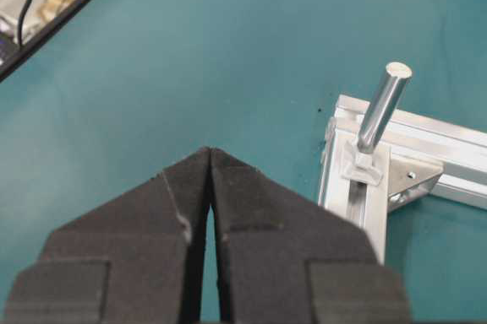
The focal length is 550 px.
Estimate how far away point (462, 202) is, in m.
0.303
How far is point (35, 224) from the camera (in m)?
0.261
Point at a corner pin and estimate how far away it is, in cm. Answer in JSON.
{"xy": [385, 106], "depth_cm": 25.7}
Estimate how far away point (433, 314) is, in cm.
25.5
